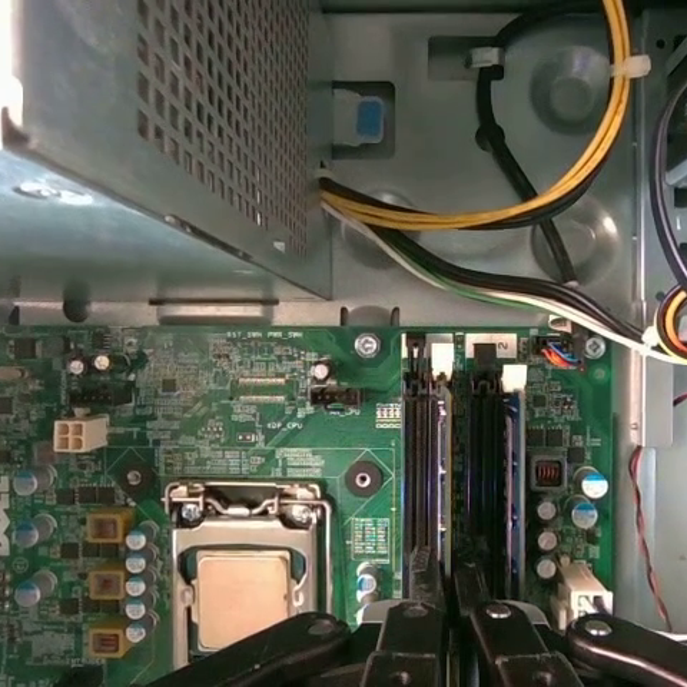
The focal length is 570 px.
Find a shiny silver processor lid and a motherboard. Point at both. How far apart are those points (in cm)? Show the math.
Shiny silver processor lid: at (246, 594), depth ≈ 17.9 cm
Motherboard: at (241, 414), depth ≈ 18.4 cm
Difference across the image ≈ 5.7 cm
Depth difference = 18.4 - 17.9 = 0.5 cm
Total distance = √(difference across the image² + depth difference²) = √(5.7² + 0.5²) = 5.7 cm
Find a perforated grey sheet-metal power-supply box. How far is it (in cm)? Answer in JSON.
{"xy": [171, 129], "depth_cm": 6.8}
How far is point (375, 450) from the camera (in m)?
0.183
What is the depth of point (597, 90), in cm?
19.1
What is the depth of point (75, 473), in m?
0.185
